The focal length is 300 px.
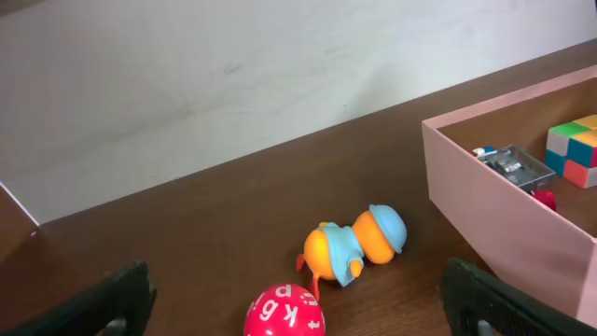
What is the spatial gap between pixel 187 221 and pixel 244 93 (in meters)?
0.260

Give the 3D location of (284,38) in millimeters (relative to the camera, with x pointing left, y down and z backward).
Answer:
(29, -235, -547)

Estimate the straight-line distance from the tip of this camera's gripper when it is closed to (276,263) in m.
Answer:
0.259

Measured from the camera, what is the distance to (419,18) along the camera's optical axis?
22.10 inches

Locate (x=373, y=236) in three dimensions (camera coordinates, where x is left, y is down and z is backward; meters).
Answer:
(-0.070, 0.065, -0.288)

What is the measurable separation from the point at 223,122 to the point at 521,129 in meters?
0.481

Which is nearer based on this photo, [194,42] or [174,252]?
[174,252]

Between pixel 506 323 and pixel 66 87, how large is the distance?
2.235 ft

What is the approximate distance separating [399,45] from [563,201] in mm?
396

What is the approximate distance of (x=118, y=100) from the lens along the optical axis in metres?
0.555

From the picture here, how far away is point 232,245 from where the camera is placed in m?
0.395

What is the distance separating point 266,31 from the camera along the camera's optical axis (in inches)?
21.16

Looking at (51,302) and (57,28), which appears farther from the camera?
(57,28)

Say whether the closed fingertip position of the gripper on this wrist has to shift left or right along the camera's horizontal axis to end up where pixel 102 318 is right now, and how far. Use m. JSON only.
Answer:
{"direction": "left", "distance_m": 0.047}

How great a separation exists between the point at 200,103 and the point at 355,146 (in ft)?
0.999

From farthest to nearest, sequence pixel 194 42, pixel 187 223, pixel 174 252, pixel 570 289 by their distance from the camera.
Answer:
pixel 194 42 > pixel 187 223 > pixel 174 252 > pixel 570 289

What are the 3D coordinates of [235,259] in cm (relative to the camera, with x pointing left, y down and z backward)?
(7.8, 11.1, -36.8)

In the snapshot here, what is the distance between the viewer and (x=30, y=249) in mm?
558

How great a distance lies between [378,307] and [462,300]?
0.649ft

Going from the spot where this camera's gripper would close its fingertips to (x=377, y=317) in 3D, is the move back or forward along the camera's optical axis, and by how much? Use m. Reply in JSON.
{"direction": "forward", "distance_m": 0.158}

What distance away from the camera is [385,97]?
62.2 cm

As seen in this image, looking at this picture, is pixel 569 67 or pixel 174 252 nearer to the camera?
pixel 174 252

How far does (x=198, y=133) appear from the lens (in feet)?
1.973

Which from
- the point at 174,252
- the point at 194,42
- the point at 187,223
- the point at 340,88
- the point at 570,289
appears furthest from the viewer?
the point at 340,88

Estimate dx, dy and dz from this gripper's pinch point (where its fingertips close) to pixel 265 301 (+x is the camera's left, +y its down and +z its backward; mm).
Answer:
(25, 66, -132)

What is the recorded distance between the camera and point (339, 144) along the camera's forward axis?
55.0cm

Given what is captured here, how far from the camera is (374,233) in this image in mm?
288
